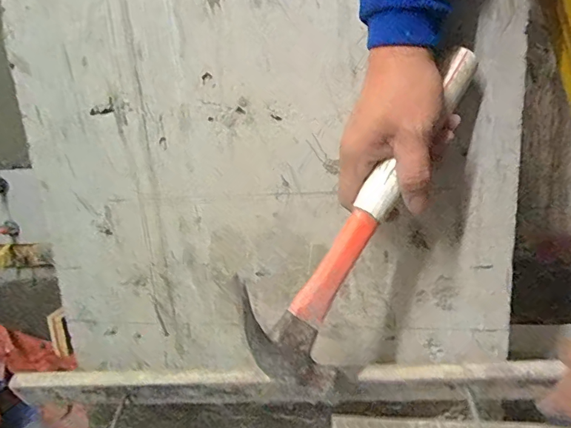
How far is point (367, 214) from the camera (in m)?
0.311
